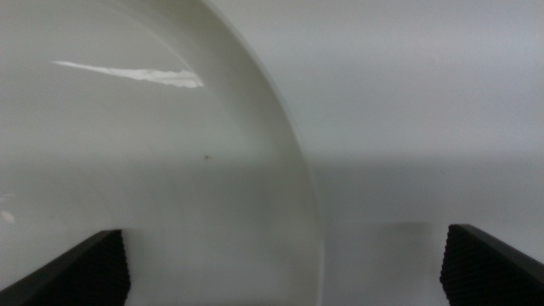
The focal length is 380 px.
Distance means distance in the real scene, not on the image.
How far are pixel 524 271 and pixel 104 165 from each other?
0.375 feet

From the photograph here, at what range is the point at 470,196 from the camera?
4.89 inches

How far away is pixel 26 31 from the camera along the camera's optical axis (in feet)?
0.374

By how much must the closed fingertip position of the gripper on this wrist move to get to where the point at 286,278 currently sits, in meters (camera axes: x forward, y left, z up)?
(0.003, 0.002, -0.008)

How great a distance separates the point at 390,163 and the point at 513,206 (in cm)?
4.3

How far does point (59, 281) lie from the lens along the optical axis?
82mm

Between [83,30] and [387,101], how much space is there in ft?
0.309

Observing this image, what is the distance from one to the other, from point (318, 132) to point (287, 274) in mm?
46

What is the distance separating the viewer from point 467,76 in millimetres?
122

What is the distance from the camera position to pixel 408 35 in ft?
0.395

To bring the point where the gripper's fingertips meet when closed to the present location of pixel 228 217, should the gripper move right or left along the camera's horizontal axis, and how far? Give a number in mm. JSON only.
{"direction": "left", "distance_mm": 20}

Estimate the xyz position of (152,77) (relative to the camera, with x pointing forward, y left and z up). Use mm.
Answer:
(116, 36, 22)

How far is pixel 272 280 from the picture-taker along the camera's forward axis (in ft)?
0.399

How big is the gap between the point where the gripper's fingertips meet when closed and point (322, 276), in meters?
0.013

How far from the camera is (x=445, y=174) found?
0.404 ft

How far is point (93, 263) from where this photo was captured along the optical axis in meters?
0.095

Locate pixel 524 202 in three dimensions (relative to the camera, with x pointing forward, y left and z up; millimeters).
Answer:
(125, -82, -16)

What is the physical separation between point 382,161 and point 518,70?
0.052 m

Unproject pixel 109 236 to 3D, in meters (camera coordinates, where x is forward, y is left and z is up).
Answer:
(0.105, 0.044, -0.023)

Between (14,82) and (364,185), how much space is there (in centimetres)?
11.1

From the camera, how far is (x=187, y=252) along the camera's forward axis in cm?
12.0
